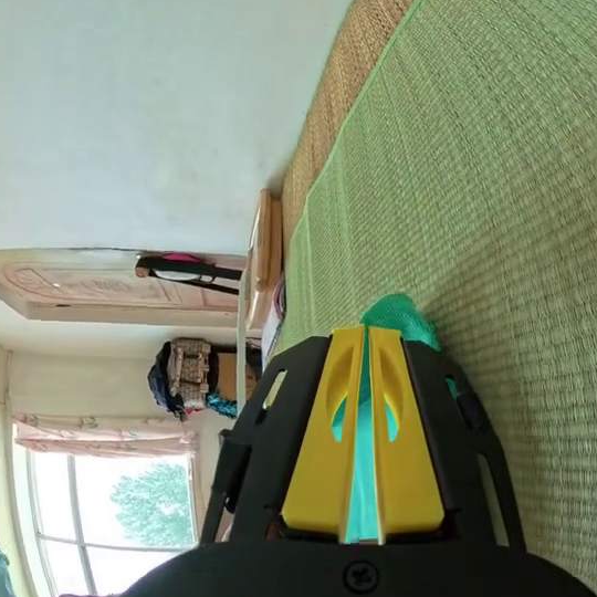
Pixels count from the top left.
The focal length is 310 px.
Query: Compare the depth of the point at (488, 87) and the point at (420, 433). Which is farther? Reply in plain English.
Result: Between the point at (420, 433) and the point at (488, 87), the one that lies farther from the camera is the point at (488, 87).
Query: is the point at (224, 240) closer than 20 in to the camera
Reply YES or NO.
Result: NO
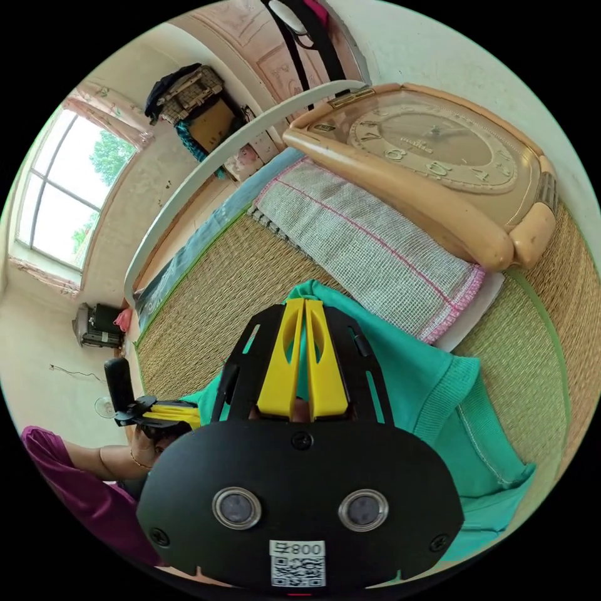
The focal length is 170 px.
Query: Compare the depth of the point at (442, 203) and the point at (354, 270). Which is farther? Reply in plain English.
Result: Between the point at (354, 270) and the point at (442, 203), the one that lies farther from the camera is the point at (354, 270).
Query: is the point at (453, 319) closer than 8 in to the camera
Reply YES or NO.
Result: YES
